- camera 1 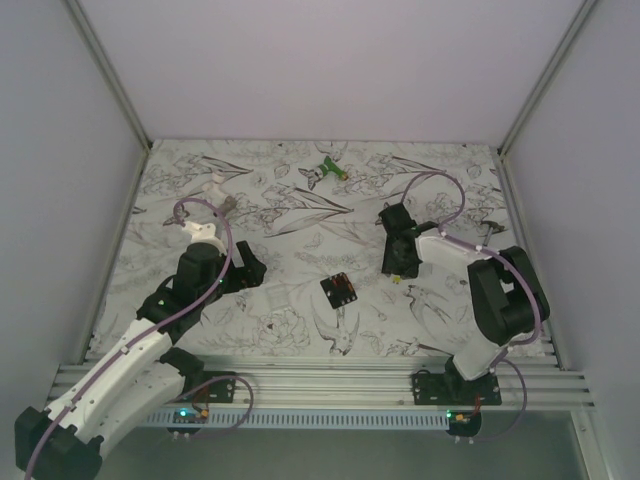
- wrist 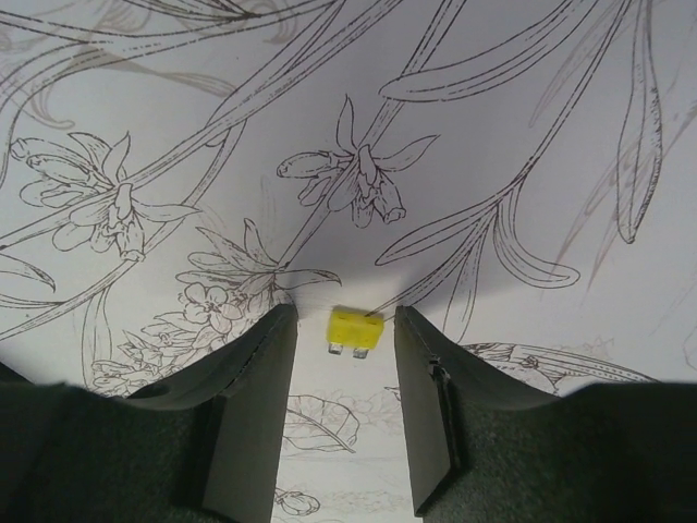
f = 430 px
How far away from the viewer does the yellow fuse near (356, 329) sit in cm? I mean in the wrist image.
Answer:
15.3 centimetres
